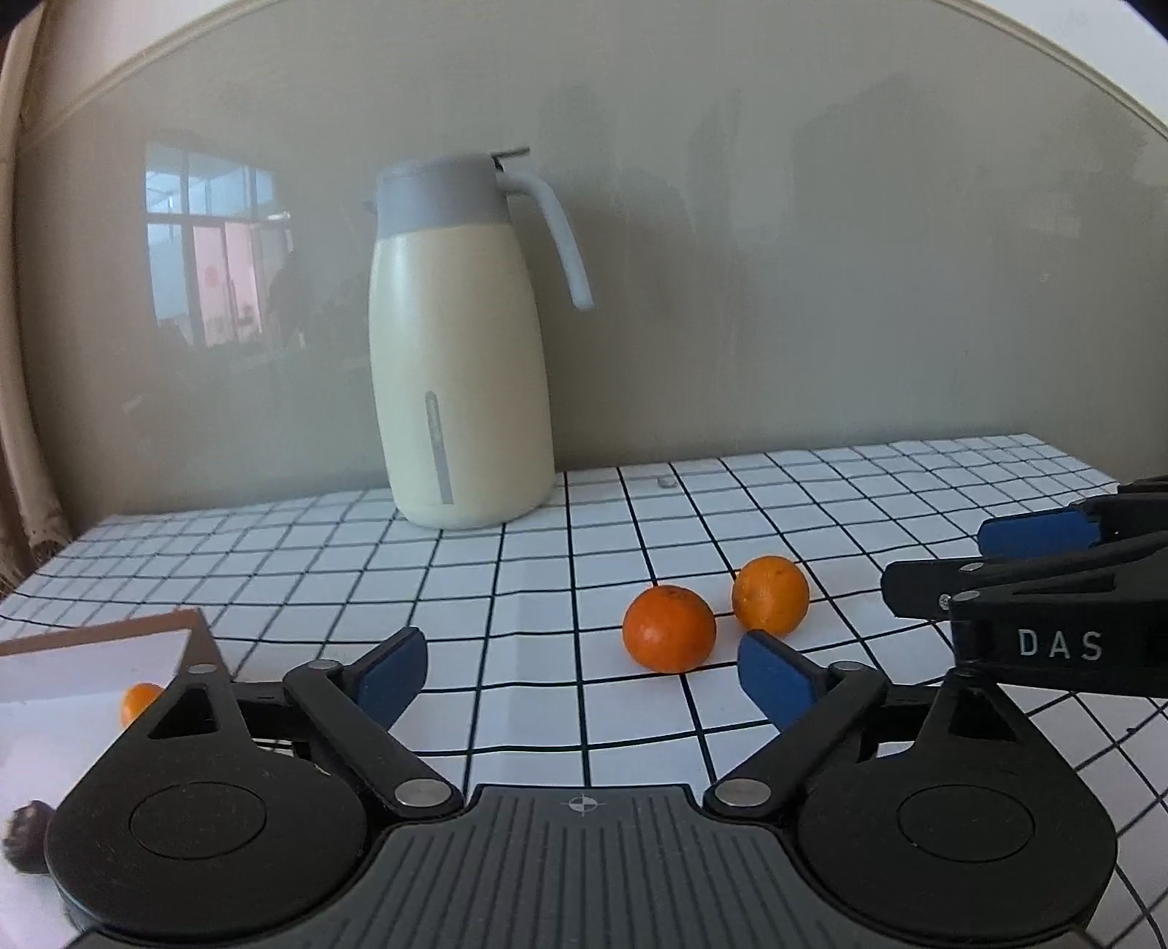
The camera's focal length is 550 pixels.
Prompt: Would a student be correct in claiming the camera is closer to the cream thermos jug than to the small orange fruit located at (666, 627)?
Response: no

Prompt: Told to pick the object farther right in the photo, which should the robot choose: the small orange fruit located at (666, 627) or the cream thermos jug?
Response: the small orange fruit

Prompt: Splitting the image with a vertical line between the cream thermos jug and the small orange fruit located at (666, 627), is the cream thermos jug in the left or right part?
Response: left

